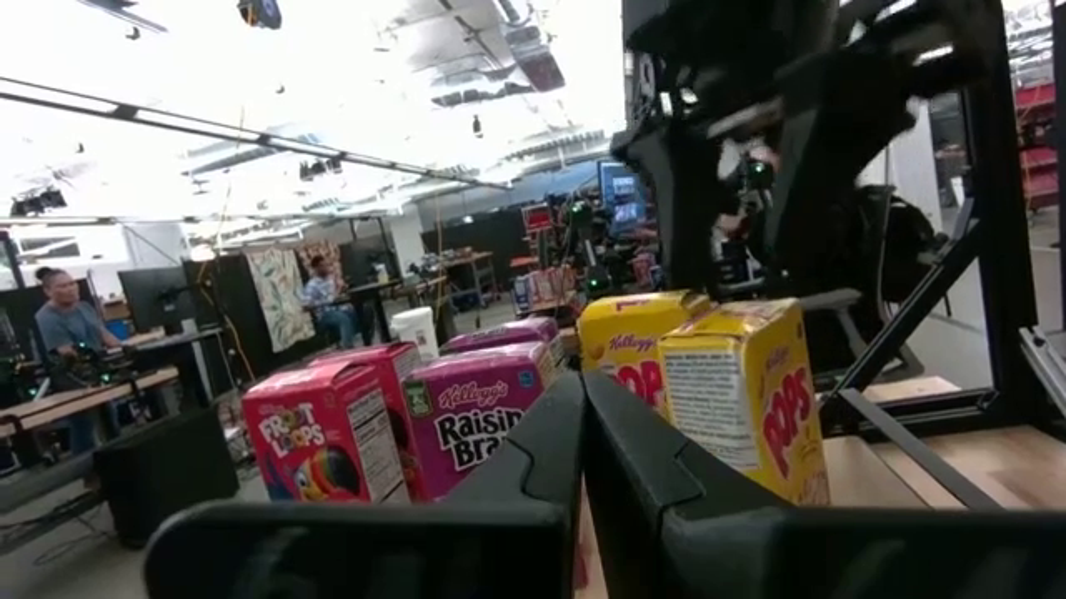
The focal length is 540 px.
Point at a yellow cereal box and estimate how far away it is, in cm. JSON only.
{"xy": [735, 360], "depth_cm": 23.6}
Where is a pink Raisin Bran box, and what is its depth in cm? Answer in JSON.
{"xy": [472, 391], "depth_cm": 26.6}
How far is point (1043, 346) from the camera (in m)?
0.568
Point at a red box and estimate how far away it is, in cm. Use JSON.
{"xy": [317, 415], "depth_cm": 31.1}
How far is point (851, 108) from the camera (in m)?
0.220
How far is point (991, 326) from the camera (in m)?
0.592
